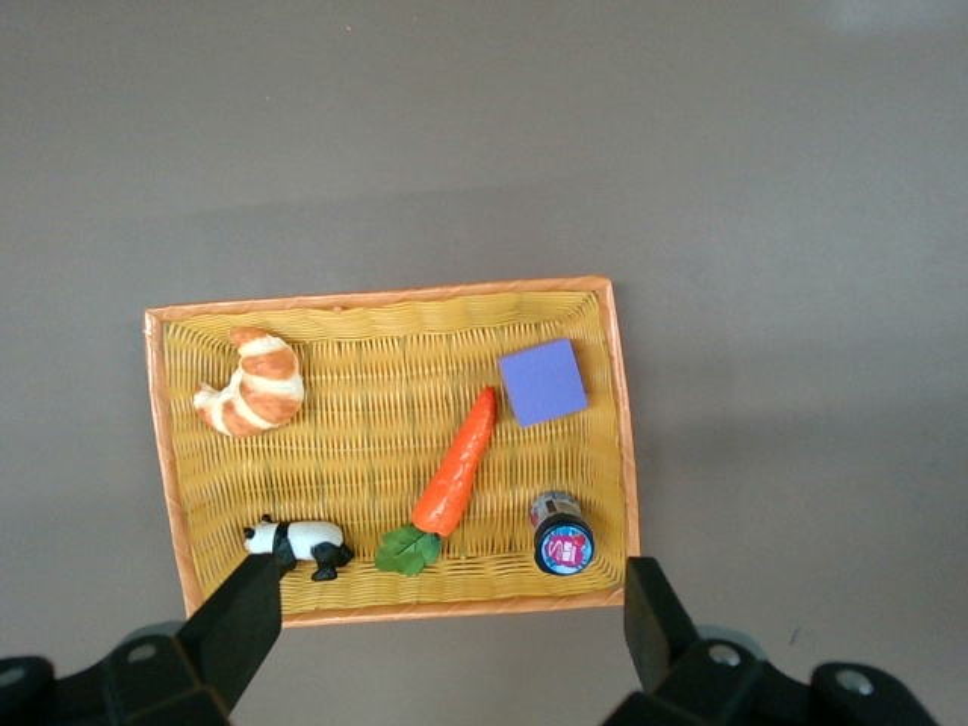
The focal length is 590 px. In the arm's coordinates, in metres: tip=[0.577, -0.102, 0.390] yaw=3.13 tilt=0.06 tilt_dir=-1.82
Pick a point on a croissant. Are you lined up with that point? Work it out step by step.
Croissant: pixel (263, 394)
Where the gripper would land: (472, 428)
Gap right in the picture ≈ -0.178 m
Gap up in the picture ≈ 0.036 m
Picture right, in the arm's axes = (cos(yaw), sin(yaw)) = (cos(3.13), sin(3.13)) = (-1.000, 0.012)
Picture up, in the arm's axes = (-sin(yaw), cos(yaw)) = (-0.012, -1.000)
Move = gap right * picture right + gap up * picture up = -0.178 * (-1.000, 0.012) + 0.036 * (-0.012, -1.000) = (0.178, -0.038) m
Goal = tip + move = (0.577, -0.102) + (0.178, -0.038) = (0.755, -0.140) m
Length of the move = sqrt(0.178^2 + (-0.038)^2) = 0.182 m
Lined up (within 0.02 m)? 0.182 >= 0.02, so no
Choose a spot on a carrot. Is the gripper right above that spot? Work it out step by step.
Carrot: pixel (442, 505)
Where the gripper would land: (472, 428)
Gap right in the picture ≈ -0.028 m
Gap up in the picture ≈ -0.068 m
Picture right, in the arm's axes = (cos(yaw), sin(yaw)) = (cos(3.13), sin(3.13)) = (-1.000, 0.012)
Picture up, in the arm's axes = (-sin(yaw), cos(yaw)) = (-0.012, -1.000)
Move = gap right * picture right + gap up * picture up = -0.028 * (-1.000, 0.012) + (-0.068) * (-0.012, -1.000) = (0.029, 0.068) m
Goal = tip + move = (0.577, -0.102) + (0.029, 0.068) = (0.606, -0.034) m
Length of the move = sqrt(0.029^2 + 0.068^2) = 0.074 m
Lined up (within 0.02 m)? 0.074 >= 0.02, so no
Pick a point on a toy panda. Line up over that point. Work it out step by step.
Toy panda: pixel (291, 540)
Where the gripper would land: (472, 428)
Gap right in the picture ≈ -0.168 m
Gap up in the picture ≈ -0.100 m
Picture right, in the arm's axes = (cos(yaw), sin(yaw)) = (cos(3.13), sin(3.13)) = (-1.000, 0.012)
Picture up, in the arm's axes = (-sin(yaw), cos(yaw)) = (-0.012, -1.000)
Move = gap right * picture right + gap up * picture up = -0.168 * (-1.000, 0.012) + (-0.100) * (-0.012, -1.000) = (0.169, 0.098) m
Goal = tip + move = (0.577, -0.102) + (0.169, 0.098) = (0.746, -0.004) m
Length of the move = sqrt(0.169^2 + 0.098^2) = 0.195 m
Already lined up (within 0.02 m)? 0.195 >= 0.02, so no
